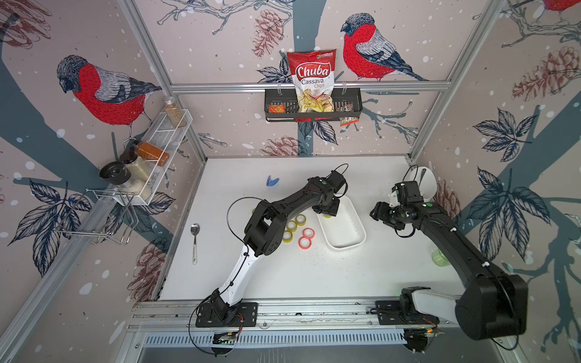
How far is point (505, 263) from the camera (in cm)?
73.1
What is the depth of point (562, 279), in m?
0.577
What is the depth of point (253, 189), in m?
1.079
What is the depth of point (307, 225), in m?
0.956
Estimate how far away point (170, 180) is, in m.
0.977
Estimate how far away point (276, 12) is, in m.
0.769
